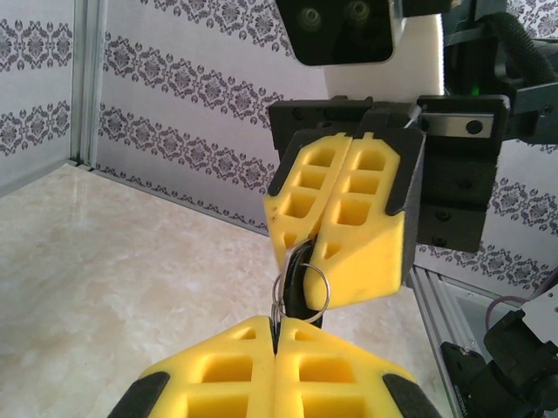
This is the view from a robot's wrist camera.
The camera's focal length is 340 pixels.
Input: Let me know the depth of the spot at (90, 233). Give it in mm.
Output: Around 510 millimetres.
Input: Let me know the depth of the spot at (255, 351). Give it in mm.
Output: Around 73 millimetres.
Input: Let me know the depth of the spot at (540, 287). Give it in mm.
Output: Around 716 millimetres.
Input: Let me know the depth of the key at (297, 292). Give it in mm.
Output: Around 108 millimetres.
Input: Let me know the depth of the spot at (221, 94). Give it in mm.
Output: Around 635 millimetres.
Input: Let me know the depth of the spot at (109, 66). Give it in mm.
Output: Around 643 millimetres.
